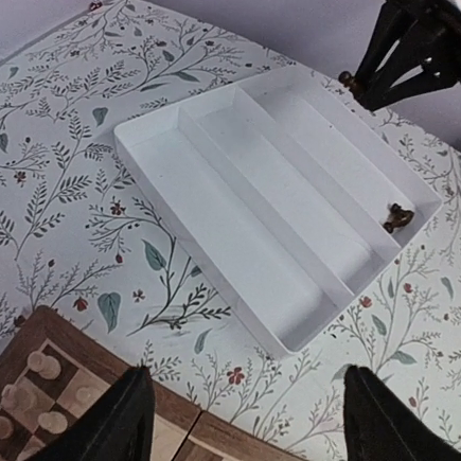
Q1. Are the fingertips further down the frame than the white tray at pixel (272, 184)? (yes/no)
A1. yes

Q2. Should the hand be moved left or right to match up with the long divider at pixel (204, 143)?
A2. left

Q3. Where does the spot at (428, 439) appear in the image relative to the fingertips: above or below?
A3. below

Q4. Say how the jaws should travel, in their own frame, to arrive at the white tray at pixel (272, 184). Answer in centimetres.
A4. right: 2.5 cm / down: 5.9 cm / forward: 28.6 cm

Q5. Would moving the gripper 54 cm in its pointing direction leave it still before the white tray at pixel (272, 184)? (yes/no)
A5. no

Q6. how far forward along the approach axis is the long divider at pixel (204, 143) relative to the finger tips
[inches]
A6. 11.6 in

